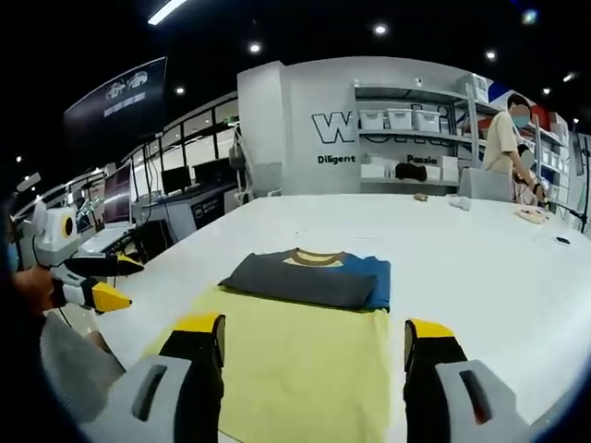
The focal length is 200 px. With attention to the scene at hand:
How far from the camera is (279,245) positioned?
0.564 metres

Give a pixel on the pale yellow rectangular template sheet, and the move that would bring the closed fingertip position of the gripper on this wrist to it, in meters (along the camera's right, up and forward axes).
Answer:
(300, 370), offset (-0.019, -0.120, 0.074)

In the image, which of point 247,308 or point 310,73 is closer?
point 247,308

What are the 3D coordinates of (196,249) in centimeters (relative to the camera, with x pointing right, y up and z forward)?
(-37.3, -6.0, 58.2)

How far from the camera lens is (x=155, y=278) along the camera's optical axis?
422 millimetres

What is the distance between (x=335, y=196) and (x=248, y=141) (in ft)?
6.661

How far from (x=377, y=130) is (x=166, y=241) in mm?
2884

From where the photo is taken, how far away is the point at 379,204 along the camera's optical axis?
0.872 m

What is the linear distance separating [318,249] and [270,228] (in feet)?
0.844

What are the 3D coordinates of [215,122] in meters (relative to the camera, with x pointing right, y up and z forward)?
(-1.839, 2.218, 3.171)

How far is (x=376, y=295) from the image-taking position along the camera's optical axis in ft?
0.981

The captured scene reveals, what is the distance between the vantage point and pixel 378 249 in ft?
1.564

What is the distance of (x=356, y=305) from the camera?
0.292m

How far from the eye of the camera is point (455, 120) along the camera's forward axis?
6.007 feet

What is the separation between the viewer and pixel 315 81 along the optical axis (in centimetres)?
219.1

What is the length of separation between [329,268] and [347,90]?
8.939ft

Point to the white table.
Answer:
[480, 268]

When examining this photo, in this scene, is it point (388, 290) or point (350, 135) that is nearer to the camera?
point (388, 290)

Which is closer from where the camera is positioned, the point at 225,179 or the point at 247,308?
the point at 247,308

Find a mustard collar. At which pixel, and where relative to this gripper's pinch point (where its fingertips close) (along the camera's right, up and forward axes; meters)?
[315, 263], offset (0.008, -0.016, 0.311)
